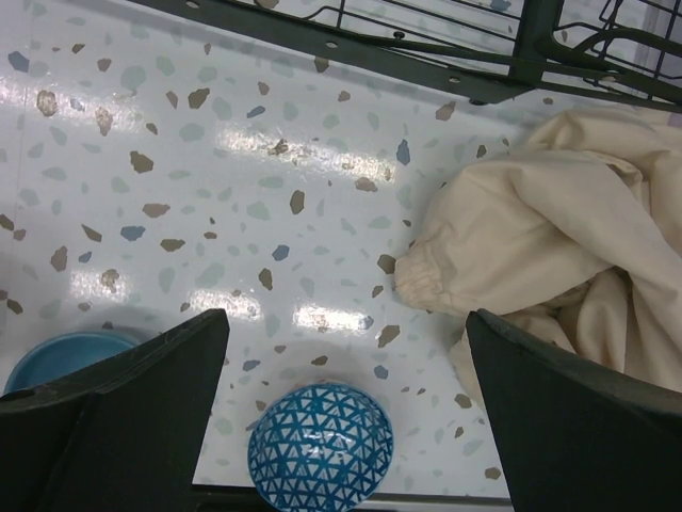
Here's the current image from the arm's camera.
The Euclidean distance from the gripper fingertips to the plain blue bowl near x=60, y=356 is 29.2 cm.
The Euclidean distance from the gripper fingertips to the beige cloth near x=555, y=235 is 24.6 cm.
The Euclidean distance from the gripper fingertips to the blue-white patterned bowl near x=321, y=445 is 24.4 cm.
